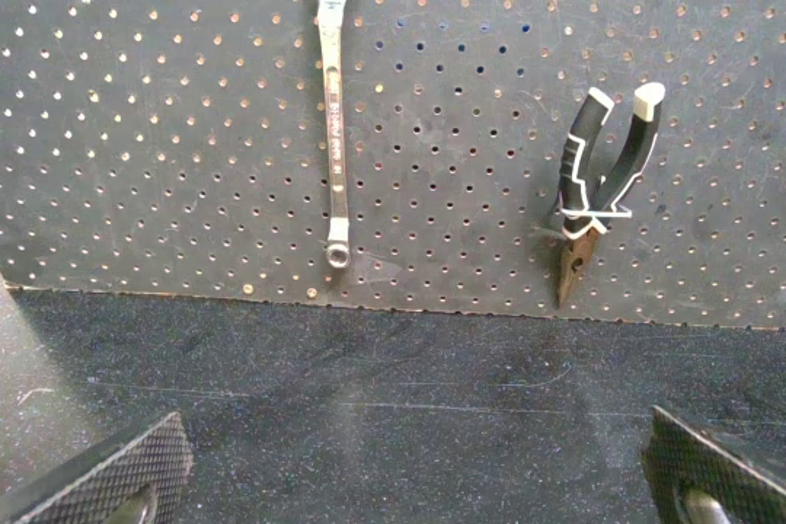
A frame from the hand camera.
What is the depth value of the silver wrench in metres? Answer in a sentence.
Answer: The distance from the camera to the silver wrench is 0.316 m.
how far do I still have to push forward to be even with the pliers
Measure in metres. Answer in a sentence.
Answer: In the pointing direction, the distance still to close between the jaws and the pliers is 0.247 m.
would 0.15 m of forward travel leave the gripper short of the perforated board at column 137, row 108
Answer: yes
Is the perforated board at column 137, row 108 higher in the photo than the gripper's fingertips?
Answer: Yes.
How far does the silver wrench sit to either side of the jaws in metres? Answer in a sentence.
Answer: I need to move sideways to line up with the silver wrench, and the move is 0.060 m to the left.
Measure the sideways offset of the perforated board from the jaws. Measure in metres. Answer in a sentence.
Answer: Seen from the wrist camera, the perforated board is offset from the fingertips by 0.198 m to the left.
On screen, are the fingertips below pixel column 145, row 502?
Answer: No.
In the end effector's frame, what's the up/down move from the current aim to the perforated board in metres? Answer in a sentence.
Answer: The end-effector-frame vertical offset from the gripper line to the perforated board comes out to 0.026 m up.
